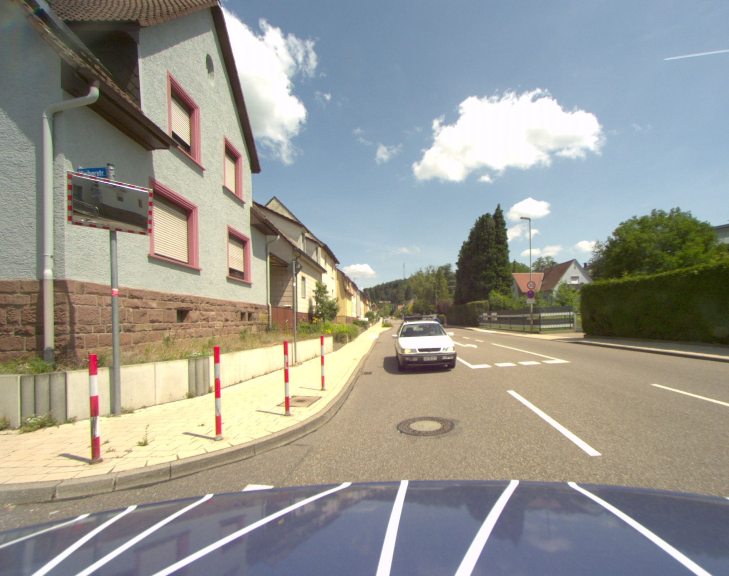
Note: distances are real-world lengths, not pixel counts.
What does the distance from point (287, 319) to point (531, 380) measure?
13053 millimetres

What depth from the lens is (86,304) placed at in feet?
20.3

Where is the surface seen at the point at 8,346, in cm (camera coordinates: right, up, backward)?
(-542, -95, -572)

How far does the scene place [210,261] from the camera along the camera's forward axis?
403 inches

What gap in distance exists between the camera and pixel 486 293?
1459 inches

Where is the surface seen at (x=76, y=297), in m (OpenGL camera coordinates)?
(-4.63, -0.20, -6.00)

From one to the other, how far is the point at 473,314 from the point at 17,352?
3470 centimetres

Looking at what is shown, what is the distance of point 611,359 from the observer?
29.6 feet

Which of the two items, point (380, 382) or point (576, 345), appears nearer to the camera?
point (380, 382)

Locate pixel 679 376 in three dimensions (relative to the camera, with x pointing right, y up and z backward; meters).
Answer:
(7.32, -2.01, -6.52)

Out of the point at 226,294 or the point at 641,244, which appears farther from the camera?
the point at 641,244

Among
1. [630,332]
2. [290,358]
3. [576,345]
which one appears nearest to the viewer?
[290,358]

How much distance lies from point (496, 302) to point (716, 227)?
47191mm

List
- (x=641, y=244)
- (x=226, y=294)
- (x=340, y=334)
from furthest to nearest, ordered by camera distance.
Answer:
1. (x=641, y=244)
2. (x=340, y=334)
3. (x=226, y=294)

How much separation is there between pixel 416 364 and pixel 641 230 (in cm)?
5504

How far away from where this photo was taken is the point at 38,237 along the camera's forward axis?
18.9ft

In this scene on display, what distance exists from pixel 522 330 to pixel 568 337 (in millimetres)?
5927

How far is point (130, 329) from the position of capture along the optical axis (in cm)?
702

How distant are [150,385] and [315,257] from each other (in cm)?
1989

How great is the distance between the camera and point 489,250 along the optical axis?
37.5 m

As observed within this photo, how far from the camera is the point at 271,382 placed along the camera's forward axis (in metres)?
8.09

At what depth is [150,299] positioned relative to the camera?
7.66 m

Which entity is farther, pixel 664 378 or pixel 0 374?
pixel 664 378
